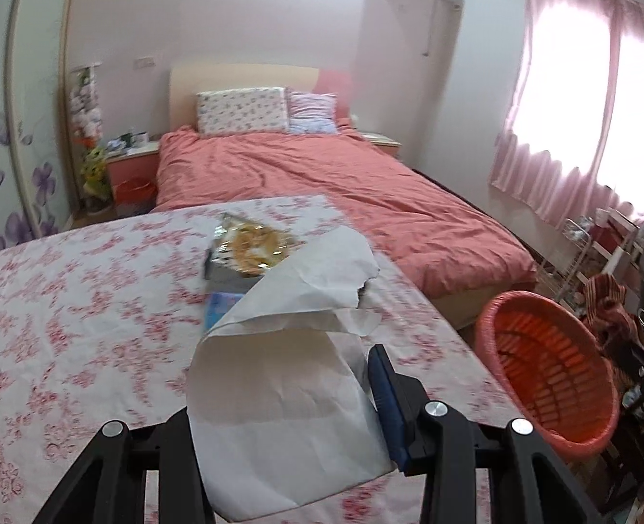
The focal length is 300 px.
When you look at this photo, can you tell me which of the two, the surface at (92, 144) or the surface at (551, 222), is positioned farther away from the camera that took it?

The surface at (551, 222).

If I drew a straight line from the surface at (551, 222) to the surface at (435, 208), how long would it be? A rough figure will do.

1.5 m.

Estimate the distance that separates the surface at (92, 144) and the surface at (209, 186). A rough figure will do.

1.4 m.

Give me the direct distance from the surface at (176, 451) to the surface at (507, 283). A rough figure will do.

1.3 m.

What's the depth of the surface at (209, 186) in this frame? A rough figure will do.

1.2 m.

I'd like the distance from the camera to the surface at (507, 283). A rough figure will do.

1.1 m.

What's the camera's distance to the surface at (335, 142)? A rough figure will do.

2.0 m.

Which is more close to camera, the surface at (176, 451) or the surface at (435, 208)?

The surface at (176, 451).

